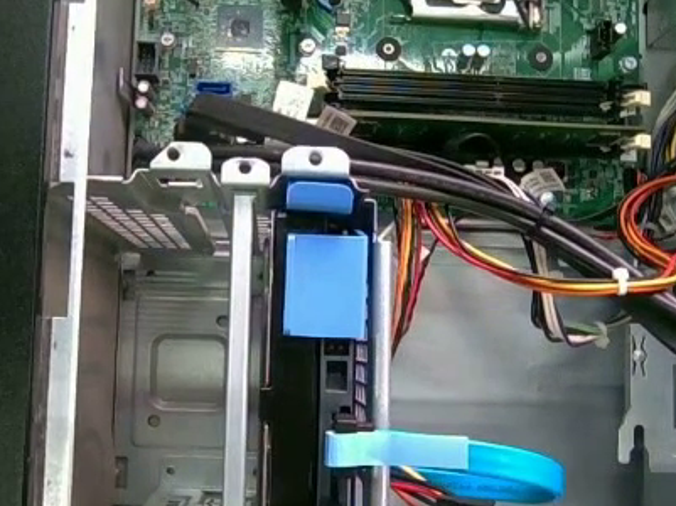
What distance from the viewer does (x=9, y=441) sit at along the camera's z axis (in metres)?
0.140

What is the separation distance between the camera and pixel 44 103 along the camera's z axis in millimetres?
151

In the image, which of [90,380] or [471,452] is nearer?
[471,452]

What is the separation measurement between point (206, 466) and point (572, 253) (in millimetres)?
186

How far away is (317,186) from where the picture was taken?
0.167m

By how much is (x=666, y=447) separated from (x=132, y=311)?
0.241m

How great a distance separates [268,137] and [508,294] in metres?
0.157

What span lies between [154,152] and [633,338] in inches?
8.44

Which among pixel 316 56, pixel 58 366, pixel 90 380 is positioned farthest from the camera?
pixel 316 56

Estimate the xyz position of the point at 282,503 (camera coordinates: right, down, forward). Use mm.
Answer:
(-14, 63, 165)

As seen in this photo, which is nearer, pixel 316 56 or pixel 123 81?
pixel 123 81

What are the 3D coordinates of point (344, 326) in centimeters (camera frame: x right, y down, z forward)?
(0.1, 1.9, 16.8)

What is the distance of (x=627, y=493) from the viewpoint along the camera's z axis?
1.079ft

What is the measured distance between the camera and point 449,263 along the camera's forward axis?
33.6cm

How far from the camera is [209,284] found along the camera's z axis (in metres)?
0.317

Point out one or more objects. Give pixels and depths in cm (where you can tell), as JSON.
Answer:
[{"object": "motherboard", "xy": [467, 29], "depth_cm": 33.5}, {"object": "flat blue cable", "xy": [467, 464]}, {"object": "disk", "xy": [317, 284], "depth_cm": 16.8}, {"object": "cage", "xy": [160, 368], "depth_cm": 30.9}]

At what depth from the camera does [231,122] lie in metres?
0.252

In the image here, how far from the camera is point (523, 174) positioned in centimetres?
32.0
